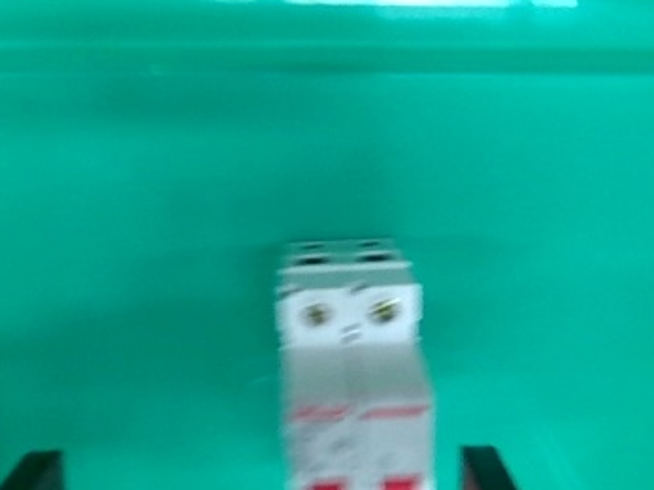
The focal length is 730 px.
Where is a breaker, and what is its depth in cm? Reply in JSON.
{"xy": [353, 396], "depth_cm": 17.6}
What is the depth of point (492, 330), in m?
0.240
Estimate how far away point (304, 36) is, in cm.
18.7
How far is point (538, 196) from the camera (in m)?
0.226
